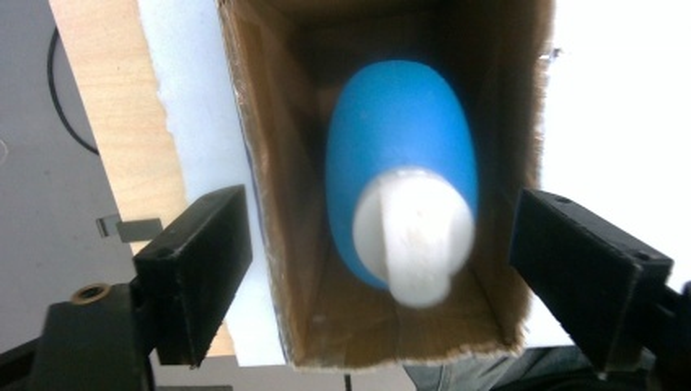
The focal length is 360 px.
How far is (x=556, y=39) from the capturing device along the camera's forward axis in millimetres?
252

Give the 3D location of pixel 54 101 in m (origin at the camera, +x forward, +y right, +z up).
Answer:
(0.909, -0.755, 0.244)

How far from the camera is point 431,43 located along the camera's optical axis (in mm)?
250

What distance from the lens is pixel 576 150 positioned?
0.273m

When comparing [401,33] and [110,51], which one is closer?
[401,33]

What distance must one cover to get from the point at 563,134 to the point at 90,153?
3.570 feet

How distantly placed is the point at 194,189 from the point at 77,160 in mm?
888

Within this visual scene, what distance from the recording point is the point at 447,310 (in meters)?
0.162

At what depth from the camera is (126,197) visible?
315mm

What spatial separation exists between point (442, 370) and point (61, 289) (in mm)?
1173

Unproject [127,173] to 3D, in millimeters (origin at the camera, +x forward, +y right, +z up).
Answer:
(307, -191, 20)

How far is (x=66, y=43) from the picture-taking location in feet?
0.903

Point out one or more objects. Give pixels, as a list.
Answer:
- rounded blue plastic bottle [400, 160]
- chunky white cap [413, 235]

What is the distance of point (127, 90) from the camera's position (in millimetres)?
285

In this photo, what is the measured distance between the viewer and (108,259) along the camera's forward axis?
1.030 m

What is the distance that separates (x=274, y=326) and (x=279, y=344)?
0.066 ft

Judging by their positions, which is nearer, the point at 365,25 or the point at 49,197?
the point at 365,25

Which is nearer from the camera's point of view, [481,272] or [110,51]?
[481,272]
